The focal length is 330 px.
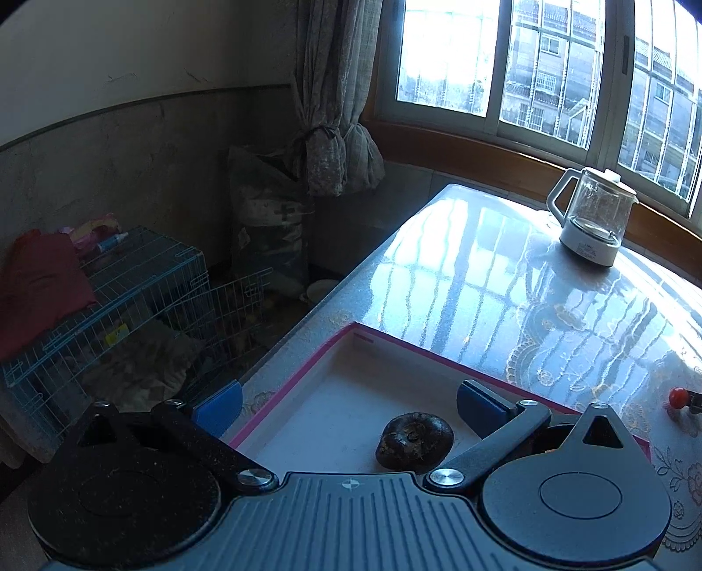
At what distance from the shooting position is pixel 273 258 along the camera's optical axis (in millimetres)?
1431

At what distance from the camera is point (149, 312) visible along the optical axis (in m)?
0.824

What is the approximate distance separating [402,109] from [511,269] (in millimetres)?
996

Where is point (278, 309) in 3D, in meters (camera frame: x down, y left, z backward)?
(0.025, 0.335, -1.499)

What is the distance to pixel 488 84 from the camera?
929mm

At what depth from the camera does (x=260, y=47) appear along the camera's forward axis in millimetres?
1133

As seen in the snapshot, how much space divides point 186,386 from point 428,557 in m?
1.176

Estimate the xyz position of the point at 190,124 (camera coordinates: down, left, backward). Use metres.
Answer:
(-0.764, 0.681, -1.113)

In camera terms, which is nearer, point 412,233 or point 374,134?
point 412,233

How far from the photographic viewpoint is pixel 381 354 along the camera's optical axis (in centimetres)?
26.5

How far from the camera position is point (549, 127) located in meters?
0.929

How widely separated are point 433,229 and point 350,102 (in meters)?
0.814

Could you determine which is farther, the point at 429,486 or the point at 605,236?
the point at 605,236

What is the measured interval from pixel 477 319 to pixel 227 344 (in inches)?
43.86

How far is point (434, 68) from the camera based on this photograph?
3.276 ft

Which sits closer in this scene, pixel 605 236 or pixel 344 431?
pixel 344 431

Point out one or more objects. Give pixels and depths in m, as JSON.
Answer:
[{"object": "brown fruit", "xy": [414, 441], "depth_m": 0.185}, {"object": "pink-rimmed tray", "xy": [280, 396], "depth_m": 0.210}]

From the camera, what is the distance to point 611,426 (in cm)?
7.0
